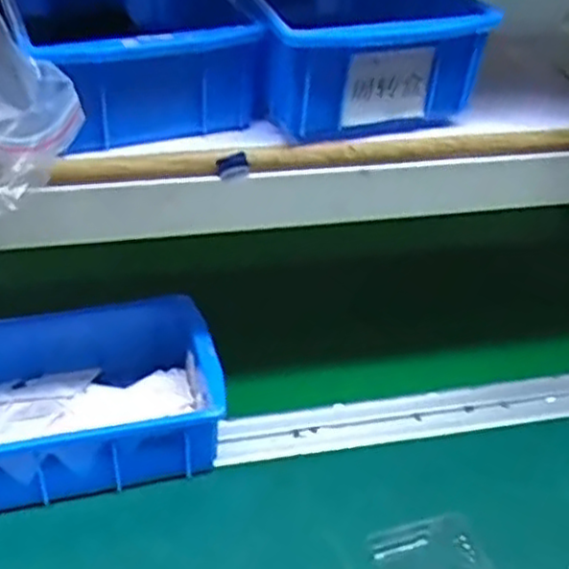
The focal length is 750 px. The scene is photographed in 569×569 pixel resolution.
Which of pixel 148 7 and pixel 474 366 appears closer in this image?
pixel 148 7

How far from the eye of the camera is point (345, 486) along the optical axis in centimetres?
52.1

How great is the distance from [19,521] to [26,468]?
1.57 inches

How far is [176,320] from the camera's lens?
589mm

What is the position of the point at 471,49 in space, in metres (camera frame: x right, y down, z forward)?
(0.108, -0.136, 0.435)

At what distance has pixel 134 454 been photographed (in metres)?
0.489

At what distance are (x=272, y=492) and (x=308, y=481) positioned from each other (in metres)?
0.027

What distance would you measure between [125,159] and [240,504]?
0.805 ft

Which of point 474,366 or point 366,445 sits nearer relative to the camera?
point 366,445

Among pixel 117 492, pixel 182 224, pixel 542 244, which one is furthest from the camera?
pixel 542 244

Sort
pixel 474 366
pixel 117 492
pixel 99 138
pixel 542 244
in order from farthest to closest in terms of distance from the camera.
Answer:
pixel 542 244 > pixel 474 366 > pixel 117 492 > pixel 99 138

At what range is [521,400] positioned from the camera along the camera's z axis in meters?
0.605

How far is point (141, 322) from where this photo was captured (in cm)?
58.8

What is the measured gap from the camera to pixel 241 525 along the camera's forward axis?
50.0 centimetres

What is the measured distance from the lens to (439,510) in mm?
504

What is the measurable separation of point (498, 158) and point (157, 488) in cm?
31.1

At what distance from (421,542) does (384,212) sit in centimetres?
21.3

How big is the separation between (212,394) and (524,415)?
0.255 metres

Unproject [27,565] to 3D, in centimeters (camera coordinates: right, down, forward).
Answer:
(-15.9, 17.4, 46.2)

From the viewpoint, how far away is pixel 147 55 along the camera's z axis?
38.1 cm

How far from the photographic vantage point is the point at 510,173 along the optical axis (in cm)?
47.5

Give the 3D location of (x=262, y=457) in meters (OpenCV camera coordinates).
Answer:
(-0.016, 0.126, 0.548)

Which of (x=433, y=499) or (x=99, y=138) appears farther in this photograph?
(x=433, y=499)
